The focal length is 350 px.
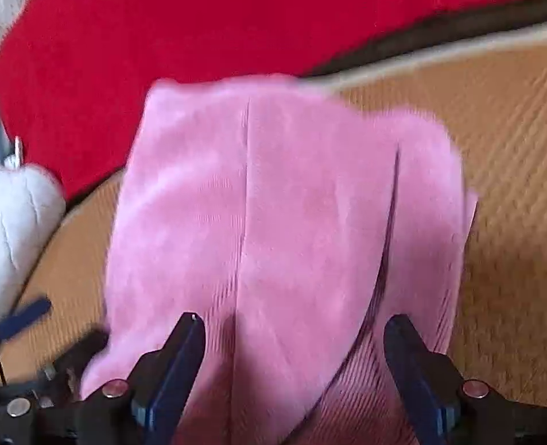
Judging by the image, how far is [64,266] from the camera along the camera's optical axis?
19.96 inches

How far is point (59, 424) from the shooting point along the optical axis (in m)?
0.062

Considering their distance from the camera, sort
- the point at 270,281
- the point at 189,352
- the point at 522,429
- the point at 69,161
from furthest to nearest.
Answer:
the point at 69,161, the point at 270,281, the point at 189,352, the point at 522,429

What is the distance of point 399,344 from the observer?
0.307 ft

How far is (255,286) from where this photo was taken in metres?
0.131

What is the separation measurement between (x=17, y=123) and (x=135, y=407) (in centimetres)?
96.3

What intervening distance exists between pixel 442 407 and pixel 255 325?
0.076m

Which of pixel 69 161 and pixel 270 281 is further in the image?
pixel 69 161

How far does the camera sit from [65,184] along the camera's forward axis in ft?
2.498

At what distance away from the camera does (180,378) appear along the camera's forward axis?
0.087m

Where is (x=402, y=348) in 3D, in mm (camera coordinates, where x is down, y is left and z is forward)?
(36, -36, 91)

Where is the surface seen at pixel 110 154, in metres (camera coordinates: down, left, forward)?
(-0.145, 0.353, 0.692)

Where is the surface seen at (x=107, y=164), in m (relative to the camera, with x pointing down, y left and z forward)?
(-0.126, 0.366, 0.708)

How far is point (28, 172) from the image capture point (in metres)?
0.692

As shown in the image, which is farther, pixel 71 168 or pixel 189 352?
pixel 71 168

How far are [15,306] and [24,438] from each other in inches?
28.72

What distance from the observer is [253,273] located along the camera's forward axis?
0.133 m

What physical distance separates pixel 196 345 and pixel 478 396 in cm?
8.0

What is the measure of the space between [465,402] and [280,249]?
8.8 cm

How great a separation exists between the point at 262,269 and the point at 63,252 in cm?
55.8

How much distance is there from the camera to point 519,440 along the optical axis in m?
0.054

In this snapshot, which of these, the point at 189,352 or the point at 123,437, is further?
the point at 189,352

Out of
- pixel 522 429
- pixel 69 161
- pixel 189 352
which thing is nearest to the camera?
pixel 522 429
